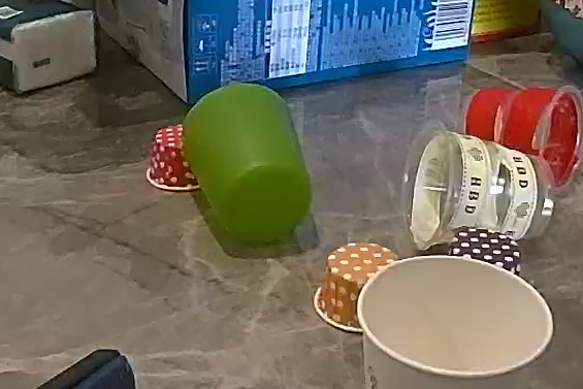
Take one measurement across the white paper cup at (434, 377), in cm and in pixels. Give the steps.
True span: about 5.7 cm
Edge pixels: (366, 383), (528, 370)
Apparent span = sqrt((528 - 366)^2 + (383 - 370)^2) = 163 px
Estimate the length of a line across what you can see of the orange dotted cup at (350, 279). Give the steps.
True span: about 4.5 cm
Edge pixels: (328, 322), (370, 244)
Apparent span = sqrt((370 - 328)^2 + (322 - 244)^2) = 89 px
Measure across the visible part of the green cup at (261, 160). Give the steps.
True span: about 6.2 cm
Edge pixels: (198, 180), (300, 148)
Apparent span = sqrt((300 - 198)^2 + (180 - 148)^2) = 107 px
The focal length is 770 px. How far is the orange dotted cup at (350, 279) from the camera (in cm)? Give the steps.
Distance from the camera = focal length * true span / apparent span = 770 * 4.5 / 89 = 38.9 cm
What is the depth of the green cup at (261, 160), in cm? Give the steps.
Distance from the camera = focal length * true span / apparent span = 770 * 6.2 / 107 = 44.6 cm
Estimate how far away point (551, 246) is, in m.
0.467
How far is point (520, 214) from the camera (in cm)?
43.7
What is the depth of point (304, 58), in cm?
66.3
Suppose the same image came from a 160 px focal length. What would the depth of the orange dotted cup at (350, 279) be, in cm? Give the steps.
Distance from the camera = focal length * true span / apparent span = 160 * 4.5 / 89 = 8.1 cm
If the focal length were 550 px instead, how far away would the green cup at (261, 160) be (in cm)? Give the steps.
Distance from the camera = focal length * true span / apparent span = 550 * 6.2 / 107 = 31.9 cm
